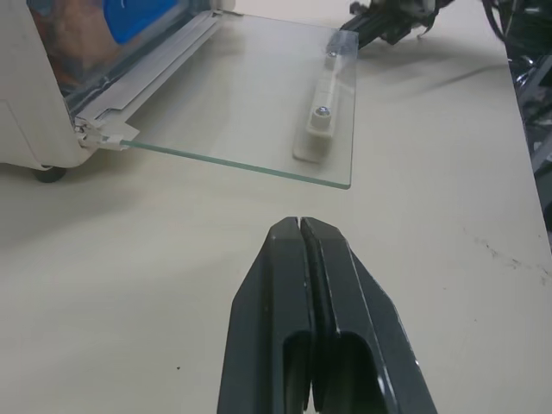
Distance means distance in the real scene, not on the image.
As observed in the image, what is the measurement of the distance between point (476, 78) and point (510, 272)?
236 mm

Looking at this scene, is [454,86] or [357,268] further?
[454,86]

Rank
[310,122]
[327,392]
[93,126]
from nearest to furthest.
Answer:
1. [327,392]
2. [93,126]
3. [310,122]

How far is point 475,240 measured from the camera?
0.190 meters

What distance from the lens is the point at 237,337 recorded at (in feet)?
0.201

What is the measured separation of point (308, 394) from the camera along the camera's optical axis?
63mm

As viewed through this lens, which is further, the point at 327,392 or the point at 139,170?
the point at 139,170

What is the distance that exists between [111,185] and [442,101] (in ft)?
0.901

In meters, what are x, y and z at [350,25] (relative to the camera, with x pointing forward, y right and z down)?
(0.351, 0.078, -0.190)

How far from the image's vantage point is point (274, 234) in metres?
0.081

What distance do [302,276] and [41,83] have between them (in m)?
0.153

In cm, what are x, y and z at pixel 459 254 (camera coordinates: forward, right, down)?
(18.2, 9.9, 2.5)

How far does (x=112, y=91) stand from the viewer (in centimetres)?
20.3

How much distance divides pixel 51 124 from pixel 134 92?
0.185 ft

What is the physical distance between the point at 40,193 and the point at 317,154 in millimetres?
164

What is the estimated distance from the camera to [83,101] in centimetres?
19.1

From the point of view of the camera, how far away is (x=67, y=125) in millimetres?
168

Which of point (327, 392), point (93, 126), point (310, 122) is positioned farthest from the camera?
point (310, 122)

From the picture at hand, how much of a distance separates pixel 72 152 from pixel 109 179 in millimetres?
26

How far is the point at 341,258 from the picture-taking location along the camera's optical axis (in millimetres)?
71

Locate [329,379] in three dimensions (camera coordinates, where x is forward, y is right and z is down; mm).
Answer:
(62, 10, 32)

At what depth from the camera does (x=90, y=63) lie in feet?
0.655

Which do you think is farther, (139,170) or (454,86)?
(454,86)
